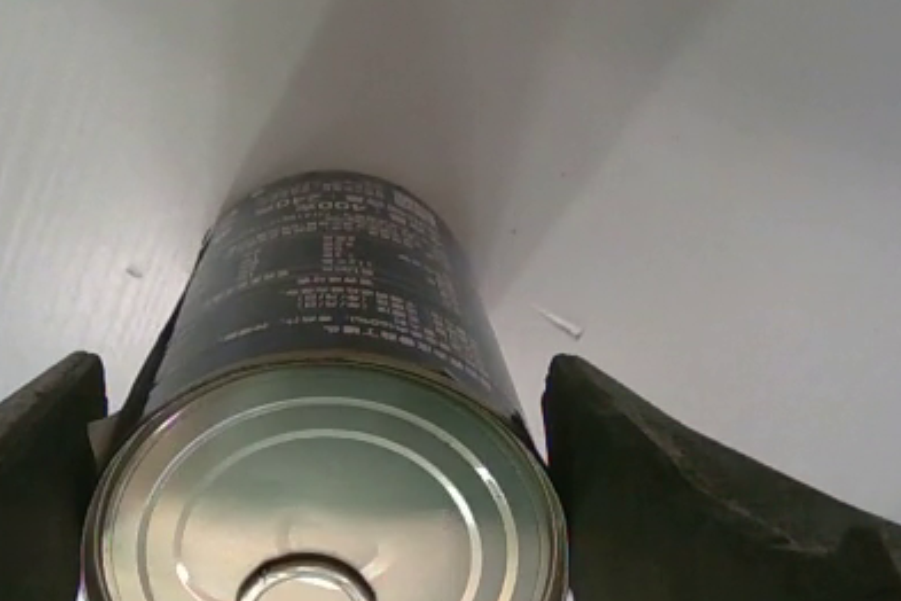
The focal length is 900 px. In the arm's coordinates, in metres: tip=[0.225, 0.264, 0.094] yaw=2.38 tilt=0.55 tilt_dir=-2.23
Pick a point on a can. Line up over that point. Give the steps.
Can: pixel (324, 537)
Where the gripper would land: (328, 373)
Offset right in the picture ≈ 0.001 m
Offset up in the picture ≈ -0.013 m
Picture right, in the arm's axes = (cos(yaw), sin(yaw)) = (cos(2.38), sin(2.38)) = (-0.724, 0.690)
Picture up, in the arm's axes = (-sin(yaw), cos(yaw)) = (-0.690, -0.724)
Move = offset right × picture right + offset up × picture up = 0.001 × (-0.724, 0.690) + (-0.013) × (-0.690, -0.724) = (0.008, 0.010) m
Target = tip + move = (0.225, 0.264) + (0.008, 0.010) = (0.233, 0.274) m
Distance to move = √(0.008² + 0.010²) = 0.013 m
Already lined up (within 0.02 m)? 0.013 < 0.02, so yes
